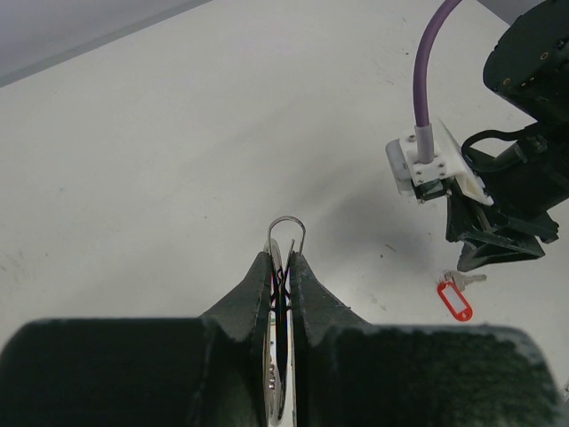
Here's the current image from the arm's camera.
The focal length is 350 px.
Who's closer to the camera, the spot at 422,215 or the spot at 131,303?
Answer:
the spot at 131,303
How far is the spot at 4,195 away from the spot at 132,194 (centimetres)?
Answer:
roughly 13.9 centimeters
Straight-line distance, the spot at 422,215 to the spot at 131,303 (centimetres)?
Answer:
roughly 35.5 centimeters
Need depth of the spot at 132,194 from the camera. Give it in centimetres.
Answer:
roughly 40.6 centimeters
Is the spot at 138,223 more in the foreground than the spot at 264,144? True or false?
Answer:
true
